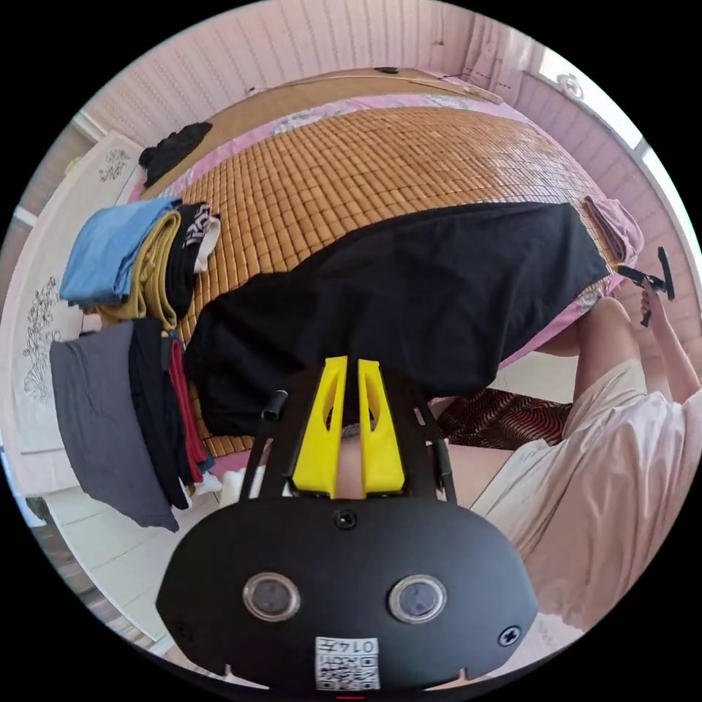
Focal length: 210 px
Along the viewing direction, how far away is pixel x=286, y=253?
Around 0.344 m.
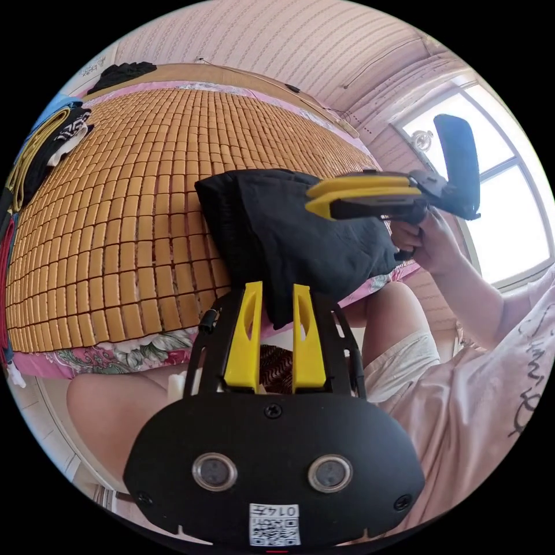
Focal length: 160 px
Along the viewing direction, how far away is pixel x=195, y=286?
Around 0.191 m.
